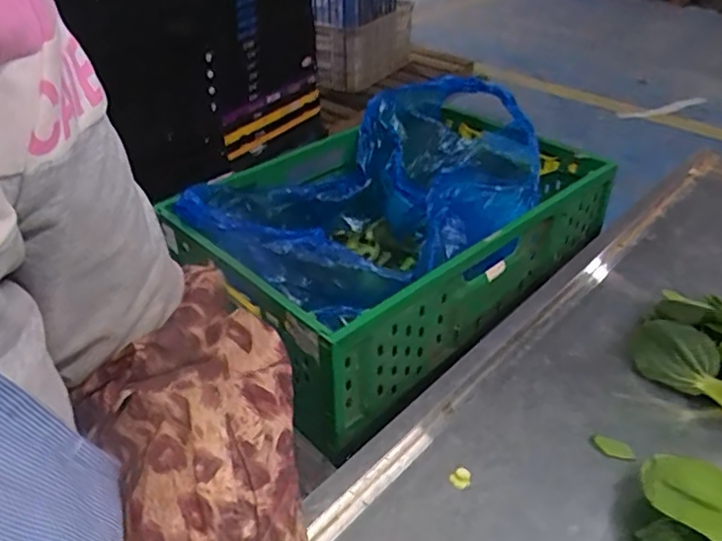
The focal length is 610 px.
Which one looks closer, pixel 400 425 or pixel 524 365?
pixel 400 425

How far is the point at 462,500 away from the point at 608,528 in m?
0.105

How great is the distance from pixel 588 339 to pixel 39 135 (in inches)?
21.08

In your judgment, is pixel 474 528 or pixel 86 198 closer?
pixel 86 198

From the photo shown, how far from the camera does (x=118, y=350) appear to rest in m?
0.296

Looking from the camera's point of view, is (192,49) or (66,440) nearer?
(66,440)

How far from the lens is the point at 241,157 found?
241.8 centimetres

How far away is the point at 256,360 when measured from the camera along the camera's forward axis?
35.4 cm

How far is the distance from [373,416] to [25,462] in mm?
583

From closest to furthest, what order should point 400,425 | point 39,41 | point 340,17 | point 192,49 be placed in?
point 39,41
point 400,425
point 192,49
point 340,17

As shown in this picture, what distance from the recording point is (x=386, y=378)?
0.729 metres

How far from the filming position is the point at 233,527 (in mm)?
260

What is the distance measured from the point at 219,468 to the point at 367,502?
22.4 centimetres

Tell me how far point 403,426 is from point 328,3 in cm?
236.1

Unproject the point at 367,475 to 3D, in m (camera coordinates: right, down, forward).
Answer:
(0.005, 0.156, 0.462)

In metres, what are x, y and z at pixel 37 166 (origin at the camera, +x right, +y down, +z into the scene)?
(-0.111, -0.036, 0.205)

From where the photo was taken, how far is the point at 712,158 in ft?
2.900

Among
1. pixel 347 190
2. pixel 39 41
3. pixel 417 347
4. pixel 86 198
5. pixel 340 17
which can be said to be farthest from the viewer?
pixel 340 17

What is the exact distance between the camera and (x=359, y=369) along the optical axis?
0.690 metres

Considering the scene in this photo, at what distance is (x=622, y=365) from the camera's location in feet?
1.884

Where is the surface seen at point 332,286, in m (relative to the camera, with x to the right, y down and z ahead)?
(-0.035, 0.020, 0.738)

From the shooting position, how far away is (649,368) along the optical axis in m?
0.554

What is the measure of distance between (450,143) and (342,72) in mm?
1669
